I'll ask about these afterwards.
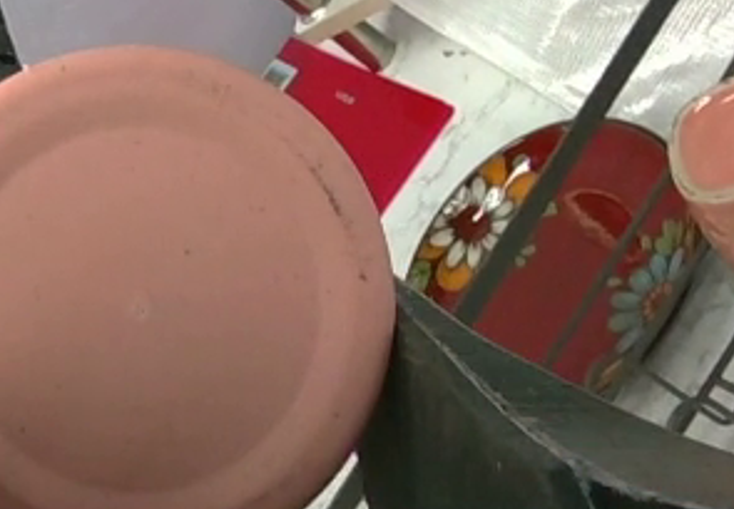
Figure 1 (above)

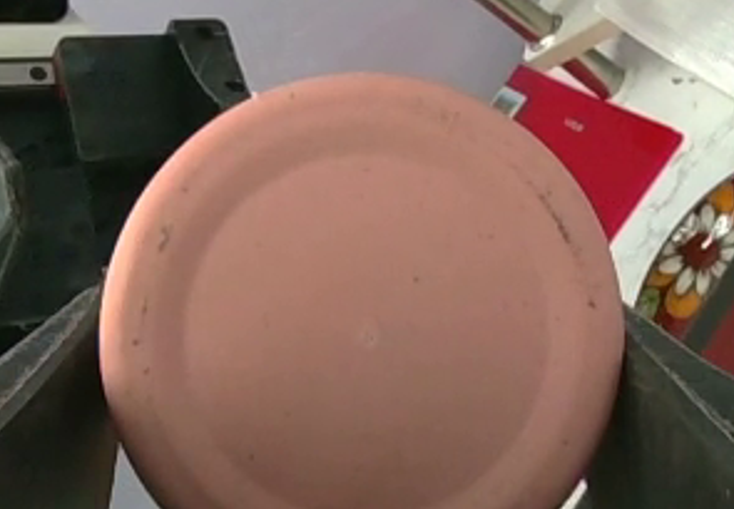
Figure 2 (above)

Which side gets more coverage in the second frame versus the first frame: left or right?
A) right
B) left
B)
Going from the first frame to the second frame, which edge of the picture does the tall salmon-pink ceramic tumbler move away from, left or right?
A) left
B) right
A)
